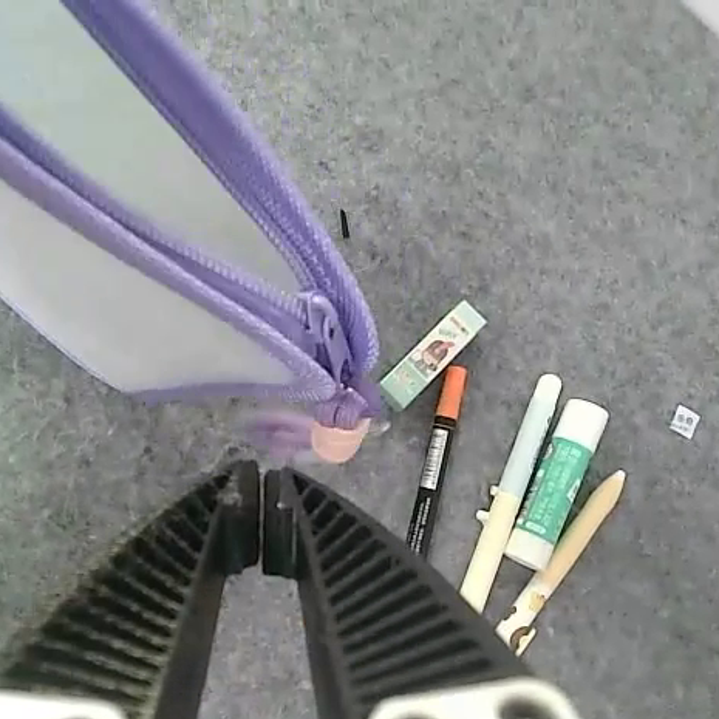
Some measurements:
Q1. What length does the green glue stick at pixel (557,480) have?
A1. approx. 83 mm

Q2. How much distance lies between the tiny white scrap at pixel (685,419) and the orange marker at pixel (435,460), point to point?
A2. approx. 131 mm

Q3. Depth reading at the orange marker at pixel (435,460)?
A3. approx. 329 mm

